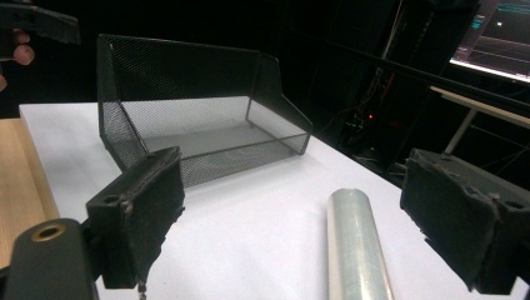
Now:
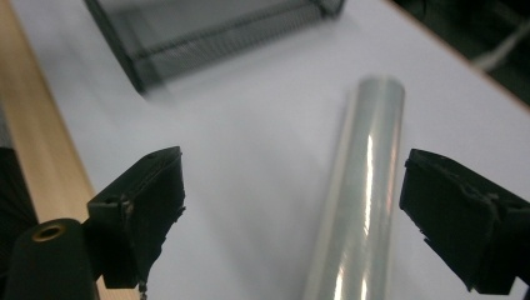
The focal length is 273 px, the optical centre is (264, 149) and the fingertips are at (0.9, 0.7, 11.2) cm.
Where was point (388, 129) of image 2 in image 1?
[365, 220]
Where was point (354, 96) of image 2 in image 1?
[331, 203]
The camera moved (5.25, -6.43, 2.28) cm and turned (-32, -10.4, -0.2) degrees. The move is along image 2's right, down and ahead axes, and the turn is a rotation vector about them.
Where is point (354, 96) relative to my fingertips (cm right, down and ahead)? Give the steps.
In image 1: (331, 203)
Lens distortion: small
Corrected for the turn = (331, 203) rotated by (32, 10.4, 0.2) degrees = (393, 43)
Shift in y = 43 - 96 = -53 px
Pixels from centre = 43 - 149 = -106 px
Depth = (focal length × move down - pixels from centre × move ahead) / shift = (273 × (-6.43) - (-106) × 2.28) / (-53) = (-1755.39 - (-241.68)) / (-53) = -1513.71 / (-53) = 28.6 cm
Right of the camera = (x - centre x) × depth / focal length = (354 - 264) × 28.6 / 273 = 9.4 cm
Down from the camera = (y - centre y) × depth / focal length = (96 - 149) × 28.6 / 273 = -5.6 cm
Offset = (right, down, depth) - fingertips = (9.4, -5.6, 28.6) - (0.9, 0.7, 11.2) = (8.5, -6.3, 17.4) cm
Between the fingers? no
